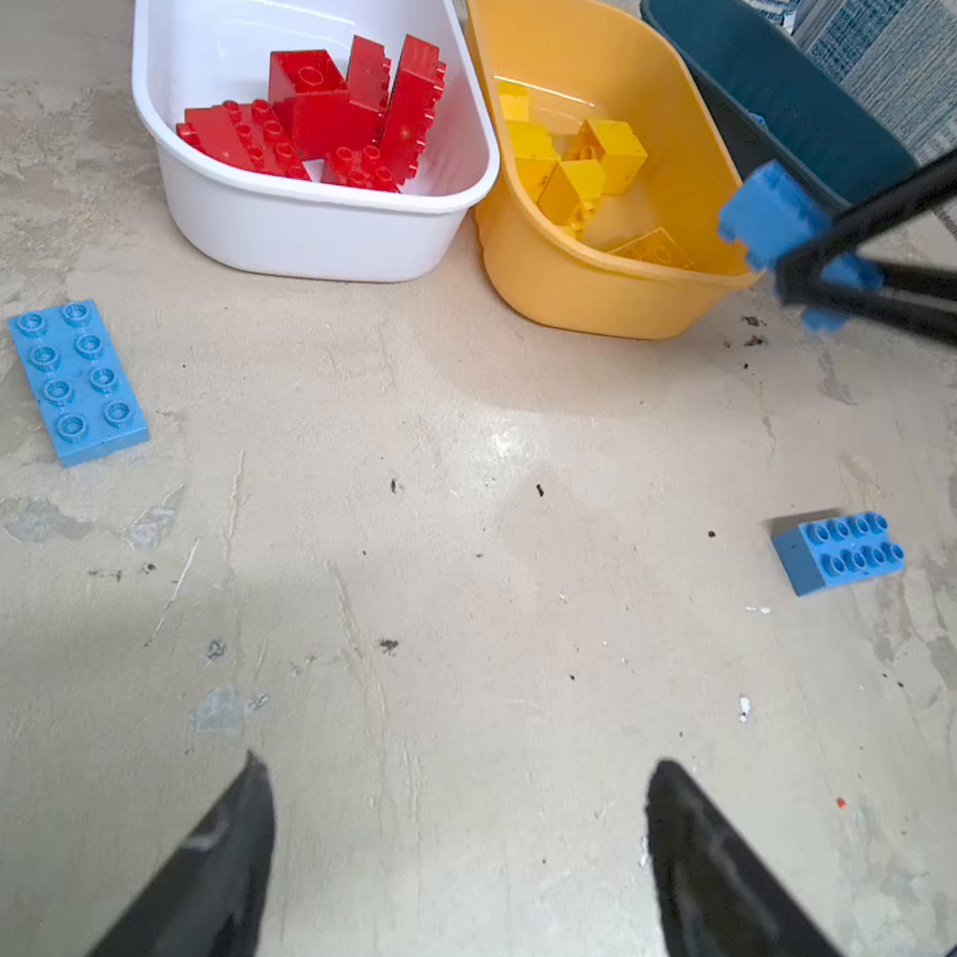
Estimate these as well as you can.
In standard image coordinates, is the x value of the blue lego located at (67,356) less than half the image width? yes
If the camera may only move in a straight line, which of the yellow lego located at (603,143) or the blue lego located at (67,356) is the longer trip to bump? the yellow lego
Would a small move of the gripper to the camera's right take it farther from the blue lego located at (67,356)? yes
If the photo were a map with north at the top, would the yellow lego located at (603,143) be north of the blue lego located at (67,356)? yes
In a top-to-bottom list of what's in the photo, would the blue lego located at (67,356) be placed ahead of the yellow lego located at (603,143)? no
